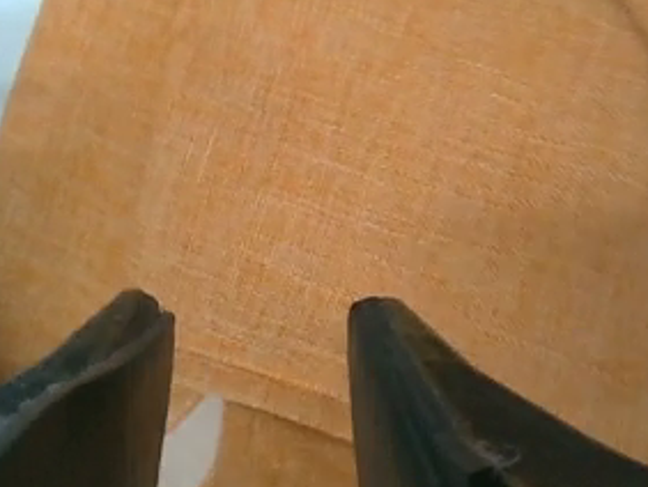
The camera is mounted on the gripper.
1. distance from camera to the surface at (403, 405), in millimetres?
105
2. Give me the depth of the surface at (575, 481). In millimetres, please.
72
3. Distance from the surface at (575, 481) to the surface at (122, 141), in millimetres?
291
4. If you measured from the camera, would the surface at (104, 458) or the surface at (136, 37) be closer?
surface at (104, 458)
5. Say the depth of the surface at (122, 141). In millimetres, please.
341
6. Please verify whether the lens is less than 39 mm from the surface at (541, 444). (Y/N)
N
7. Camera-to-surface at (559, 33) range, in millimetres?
297
